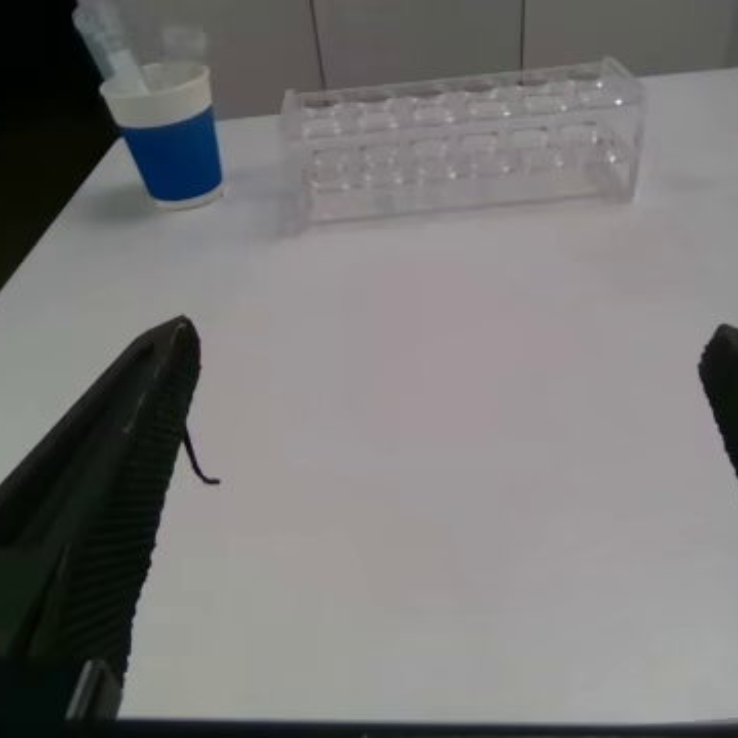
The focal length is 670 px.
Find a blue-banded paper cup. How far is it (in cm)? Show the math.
Position in the image: (165, 115)
Endpoints: (156, 90), (184, 208)
Span in pixels = √((184 − 156)² + (208 − 90)²) = 121 px
Actual span ≈ 8.8 cm
Distance = focal length × actual span ÷ span in pixels = 670 × 8.8 ÷ 121 = 48.7 cm
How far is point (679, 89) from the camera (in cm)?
60.6
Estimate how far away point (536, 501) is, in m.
0.274
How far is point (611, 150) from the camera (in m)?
0.445
